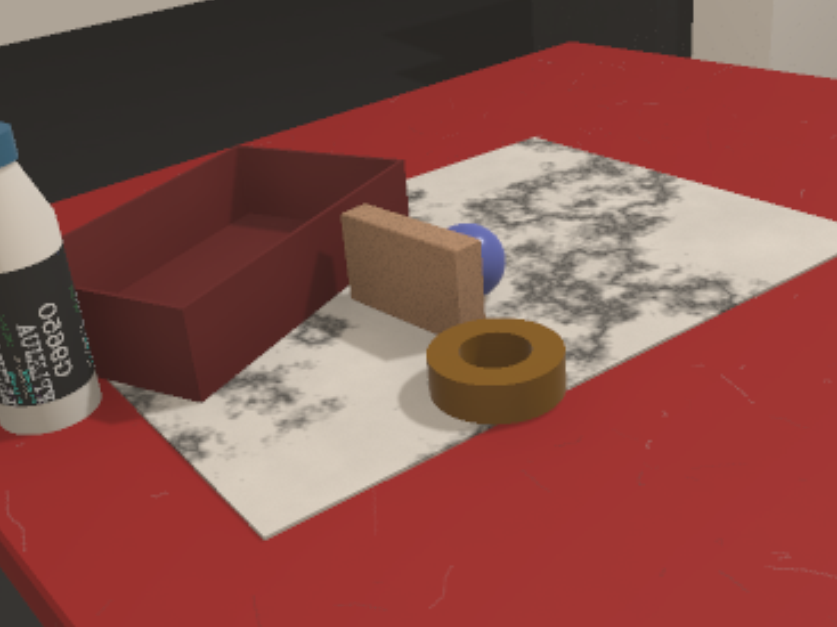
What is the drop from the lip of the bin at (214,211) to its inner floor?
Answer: ~46 mm
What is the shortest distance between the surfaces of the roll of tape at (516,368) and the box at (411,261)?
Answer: ~12 mm
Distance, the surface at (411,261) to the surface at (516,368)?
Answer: ~92 mm
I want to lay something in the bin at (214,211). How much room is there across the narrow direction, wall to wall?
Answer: ~118 mm
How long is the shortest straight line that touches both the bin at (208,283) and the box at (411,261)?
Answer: ~11 mm
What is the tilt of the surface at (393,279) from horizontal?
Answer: ~90 deg
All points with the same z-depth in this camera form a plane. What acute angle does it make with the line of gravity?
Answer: ~27 deg
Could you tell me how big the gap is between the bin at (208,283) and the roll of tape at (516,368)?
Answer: ~90 mm
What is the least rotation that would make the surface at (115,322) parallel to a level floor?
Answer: ~90 deg
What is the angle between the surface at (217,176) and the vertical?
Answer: ~0 deg
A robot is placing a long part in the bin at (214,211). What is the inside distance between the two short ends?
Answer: ~197 mm
